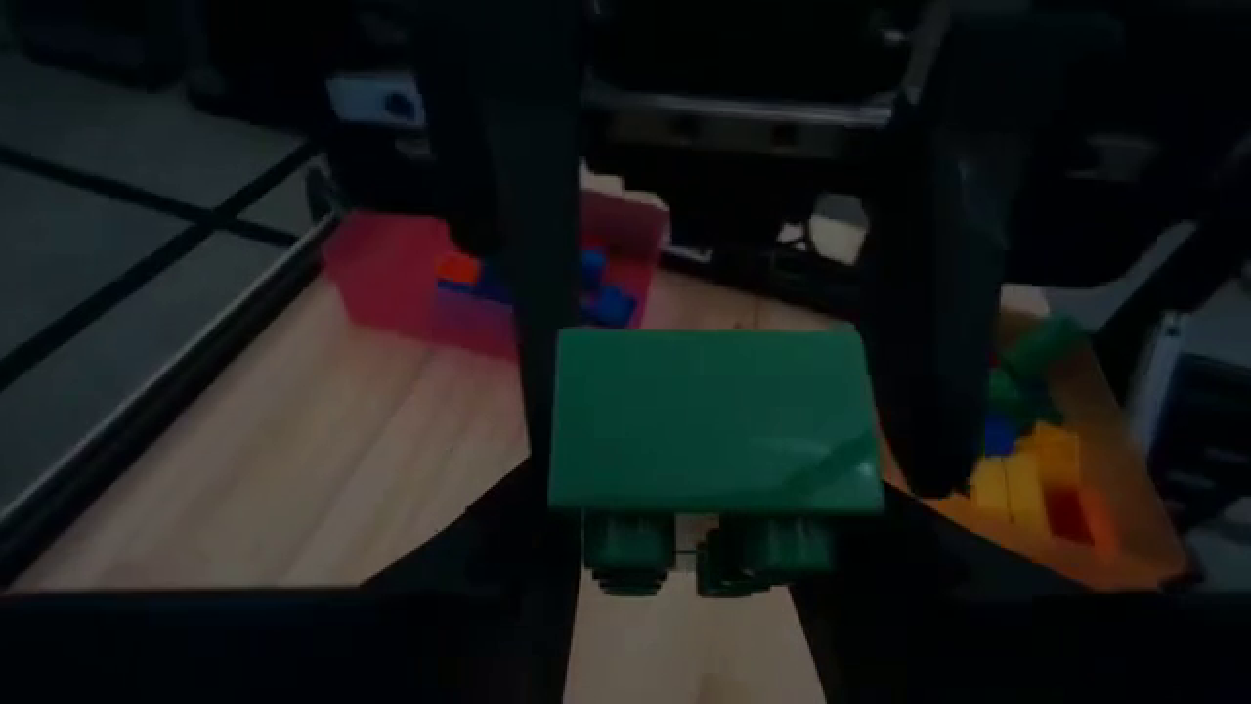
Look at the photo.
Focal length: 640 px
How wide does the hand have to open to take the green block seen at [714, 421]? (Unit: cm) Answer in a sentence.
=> To fit around the green block seen at [714, 421], the fingers should spread 1.9 centimeters.
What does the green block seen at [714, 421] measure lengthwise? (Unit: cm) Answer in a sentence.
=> Lengthwise, the green block seen at [714, 421] comes in at around 3.2 centimeters.
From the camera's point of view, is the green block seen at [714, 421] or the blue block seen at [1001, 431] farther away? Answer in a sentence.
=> From the camera's viewpoint, the farther of the blue block seen at [1001, 431] and the green block seen at [714, 421] is the blue block.
